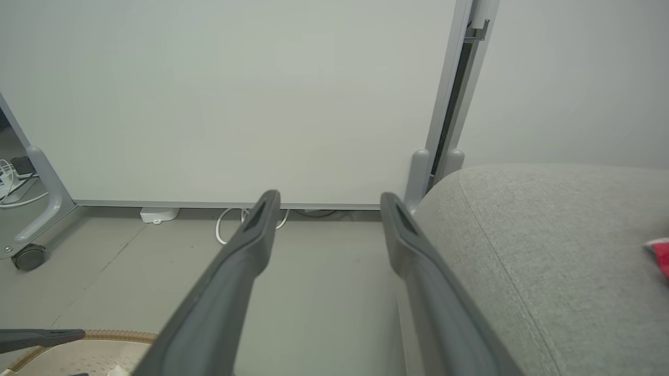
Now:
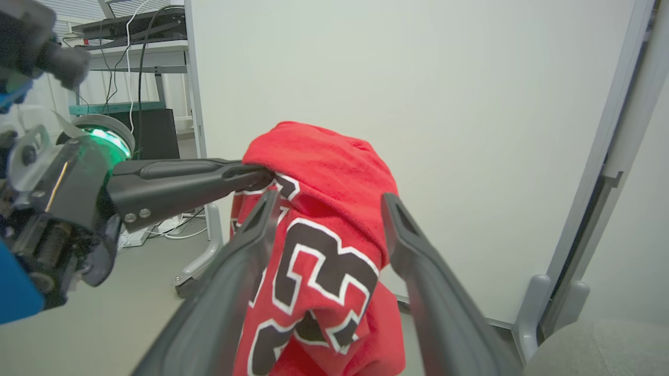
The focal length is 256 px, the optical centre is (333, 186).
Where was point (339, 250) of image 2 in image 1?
out of view
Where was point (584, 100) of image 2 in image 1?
out of view
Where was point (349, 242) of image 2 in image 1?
out of view
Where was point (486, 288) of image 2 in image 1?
[374, 175]
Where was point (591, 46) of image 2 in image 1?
out of view
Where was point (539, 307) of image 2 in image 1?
[423, 183]
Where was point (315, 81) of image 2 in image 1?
out of view
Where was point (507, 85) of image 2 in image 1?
out of view
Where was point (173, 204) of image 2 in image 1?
moved
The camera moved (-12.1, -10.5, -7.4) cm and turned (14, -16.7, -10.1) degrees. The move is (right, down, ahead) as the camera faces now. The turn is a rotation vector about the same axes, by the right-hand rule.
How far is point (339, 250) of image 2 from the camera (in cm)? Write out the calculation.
In image 1: out of view, so can't triangulate
Estimated depth ≈ 11.4 cm
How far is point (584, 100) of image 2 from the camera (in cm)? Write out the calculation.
In image 1: out of view, so can't triangulate
Estimated depth ≈ 45.7 cm
